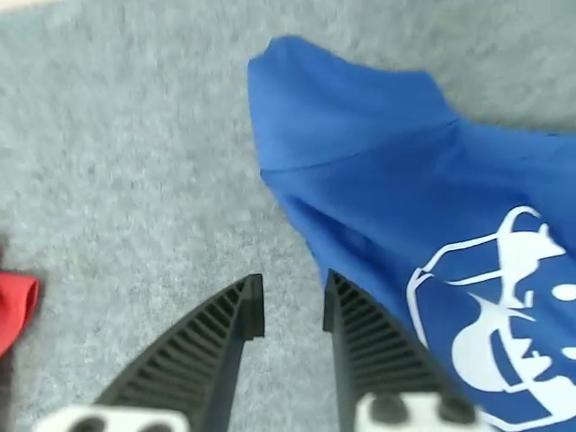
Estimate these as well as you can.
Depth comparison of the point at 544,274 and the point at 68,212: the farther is the point at 68,212.
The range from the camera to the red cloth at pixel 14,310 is 25 centimetres.
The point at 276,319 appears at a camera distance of 25 centimetres.
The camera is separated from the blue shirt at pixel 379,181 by 24 centimetres.
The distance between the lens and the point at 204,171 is 26 centimetres.
